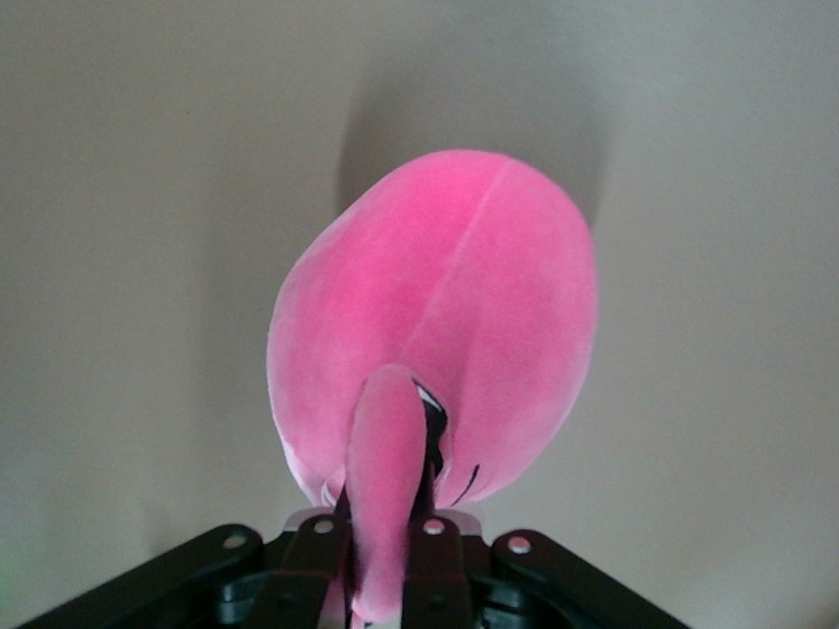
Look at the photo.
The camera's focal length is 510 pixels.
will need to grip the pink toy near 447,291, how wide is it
About 15.6 cm.
